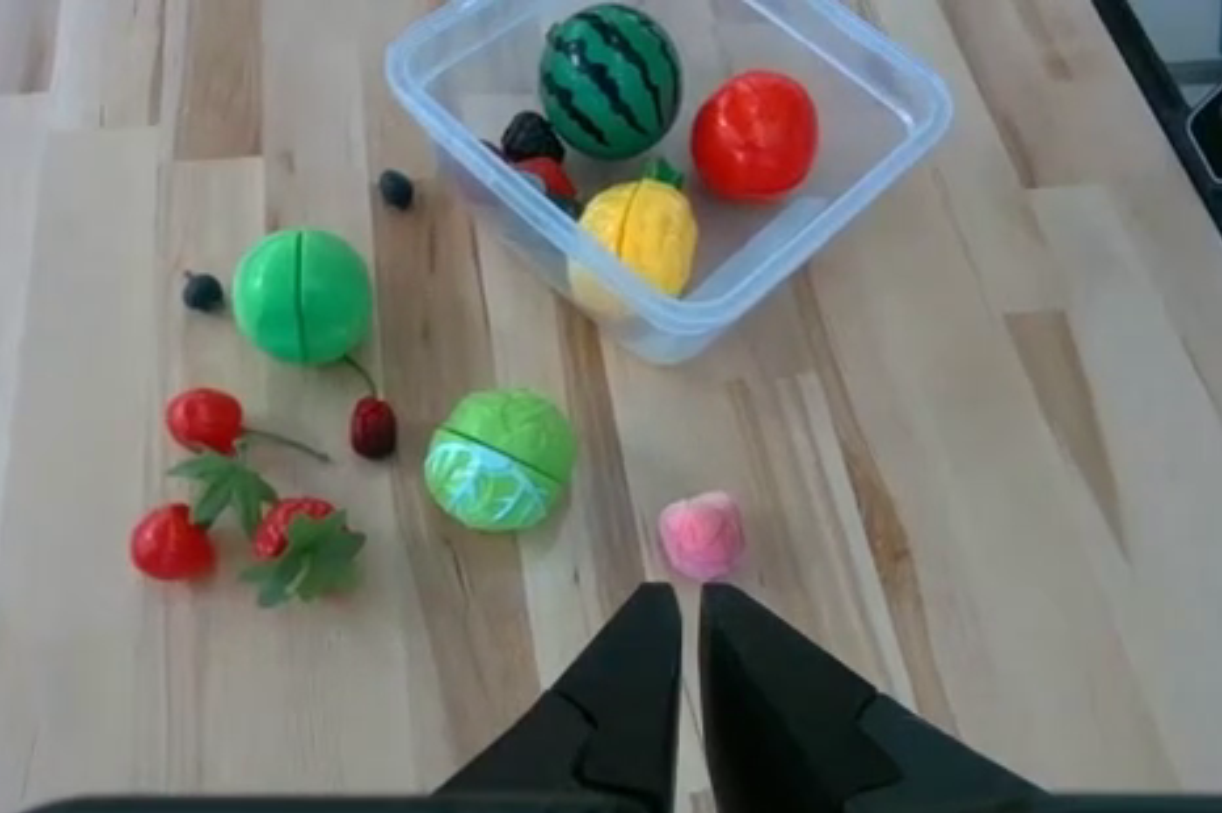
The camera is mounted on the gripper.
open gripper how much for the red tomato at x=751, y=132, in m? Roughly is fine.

0.05 meters

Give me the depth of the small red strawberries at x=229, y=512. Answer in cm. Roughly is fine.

30 centimeters

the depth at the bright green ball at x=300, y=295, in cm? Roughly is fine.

30 centimeters

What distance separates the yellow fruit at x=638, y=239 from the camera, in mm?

317 millimeters

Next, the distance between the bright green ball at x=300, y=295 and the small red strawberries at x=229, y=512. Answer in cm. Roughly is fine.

8 centimeters

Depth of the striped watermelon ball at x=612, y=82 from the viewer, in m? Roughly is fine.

0.34 meters

